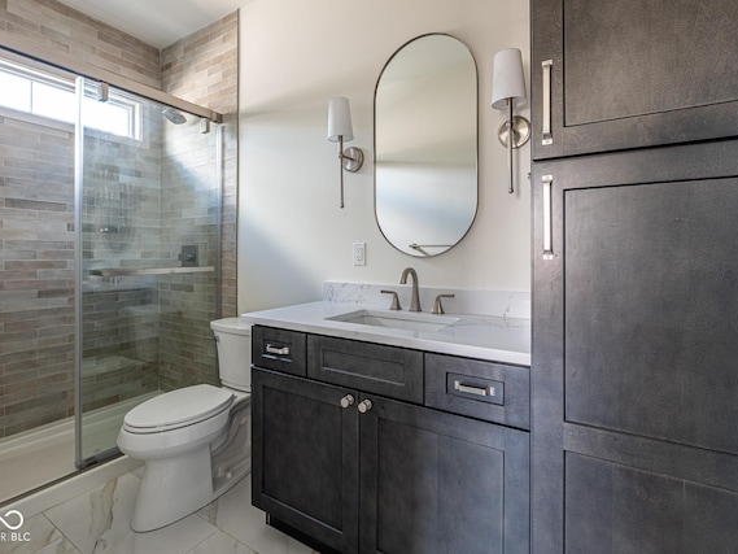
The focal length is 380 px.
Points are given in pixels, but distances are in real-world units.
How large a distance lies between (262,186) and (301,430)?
1.49 meters

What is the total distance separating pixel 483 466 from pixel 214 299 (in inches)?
79.9

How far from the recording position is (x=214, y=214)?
8.34ft

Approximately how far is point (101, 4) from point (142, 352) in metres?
2.15

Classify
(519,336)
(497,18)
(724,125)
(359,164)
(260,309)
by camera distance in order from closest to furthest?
1. (724,125)
2. (519,336)
3. (497,18)
4. (359,164)
5. (260,309)

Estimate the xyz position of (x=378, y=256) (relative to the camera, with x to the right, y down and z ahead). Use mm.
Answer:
(46, -102, 1897)

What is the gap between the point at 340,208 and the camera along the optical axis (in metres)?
2.01

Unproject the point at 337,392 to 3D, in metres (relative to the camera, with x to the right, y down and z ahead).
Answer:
(-0.11, 0.40, 1.32)

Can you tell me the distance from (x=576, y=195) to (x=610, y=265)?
18 centimetres

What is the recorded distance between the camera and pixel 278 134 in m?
2.25

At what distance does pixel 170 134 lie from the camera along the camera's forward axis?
7.92 ft

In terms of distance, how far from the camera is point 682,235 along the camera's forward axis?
805mm

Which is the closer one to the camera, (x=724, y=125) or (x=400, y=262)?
(x=724, y=125)

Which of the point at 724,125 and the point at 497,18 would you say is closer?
the point at 724,125

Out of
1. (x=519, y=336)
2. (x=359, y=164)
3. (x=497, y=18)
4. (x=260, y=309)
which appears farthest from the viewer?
(x=260, y=309)

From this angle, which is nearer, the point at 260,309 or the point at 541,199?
the point at 541,199

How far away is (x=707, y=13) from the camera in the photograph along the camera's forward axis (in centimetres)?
77

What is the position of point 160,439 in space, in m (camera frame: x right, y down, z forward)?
(-0.85, 0.66, 1.58)

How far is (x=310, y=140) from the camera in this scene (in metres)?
2.11

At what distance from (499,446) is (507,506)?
0.15 m

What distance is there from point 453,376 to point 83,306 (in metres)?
2.01

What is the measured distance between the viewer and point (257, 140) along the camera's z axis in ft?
7.72

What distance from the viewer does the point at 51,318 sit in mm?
2381
